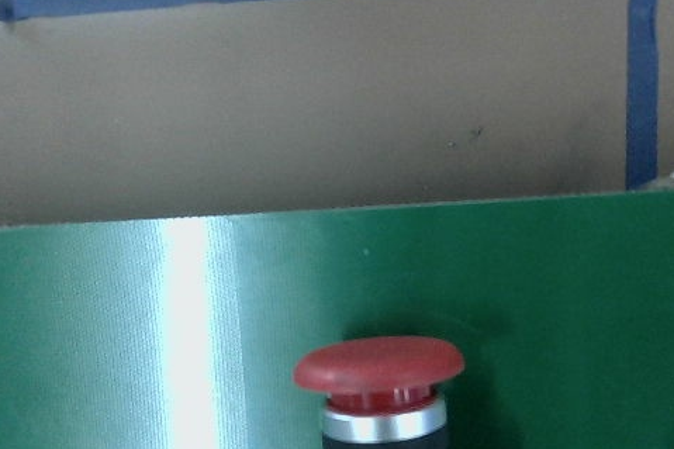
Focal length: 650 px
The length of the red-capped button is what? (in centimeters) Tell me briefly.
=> Maybe 4.0 cm.
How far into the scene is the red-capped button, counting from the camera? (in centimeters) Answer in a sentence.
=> It's roughly 14.9 cm from the lens.
